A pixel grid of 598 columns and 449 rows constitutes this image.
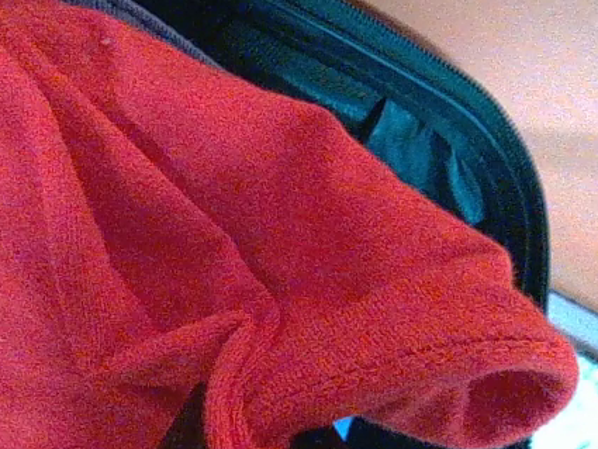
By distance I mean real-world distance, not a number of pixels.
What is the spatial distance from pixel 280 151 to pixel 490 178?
93 mm

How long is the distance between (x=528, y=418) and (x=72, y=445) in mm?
98

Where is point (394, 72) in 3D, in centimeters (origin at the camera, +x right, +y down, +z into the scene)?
(3.1, -5.0, 18.6)

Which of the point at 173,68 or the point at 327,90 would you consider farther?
the point at 327,90

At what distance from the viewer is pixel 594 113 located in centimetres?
22.1

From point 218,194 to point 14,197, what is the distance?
5.2cm

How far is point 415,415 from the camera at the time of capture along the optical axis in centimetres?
9.6

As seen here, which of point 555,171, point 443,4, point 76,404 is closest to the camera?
point 76,404

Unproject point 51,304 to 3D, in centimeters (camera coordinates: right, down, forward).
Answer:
(-6.1, 2.0, 13.1)

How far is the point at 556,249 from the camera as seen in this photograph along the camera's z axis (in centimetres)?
31.6

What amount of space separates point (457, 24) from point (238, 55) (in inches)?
3.09

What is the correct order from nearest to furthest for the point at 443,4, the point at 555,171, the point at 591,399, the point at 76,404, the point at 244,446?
the point at 244,446 → the point at 76,404 → the point at 443,4 → the point at 555,171 → the point at 591,399

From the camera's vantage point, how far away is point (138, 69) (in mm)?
143

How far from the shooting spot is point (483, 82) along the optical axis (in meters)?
0.221

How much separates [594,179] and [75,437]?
23.6 cm

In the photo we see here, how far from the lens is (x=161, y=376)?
11.7 centimetres

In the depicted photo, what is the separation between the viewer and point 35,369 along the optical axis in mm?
127

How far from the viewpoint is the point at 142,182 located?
0.442 feet

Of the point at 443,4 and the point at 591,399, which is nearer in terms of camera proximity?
the point at 443,4

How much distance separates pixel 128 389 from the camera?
0.418ft

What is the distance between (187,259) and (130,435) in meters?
0.044

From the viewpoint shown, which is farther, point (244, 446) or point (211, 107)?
point (211, 107)

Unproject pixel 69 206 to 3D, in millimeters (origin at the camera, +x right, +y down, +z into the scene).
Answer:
(-57, -5, 131)
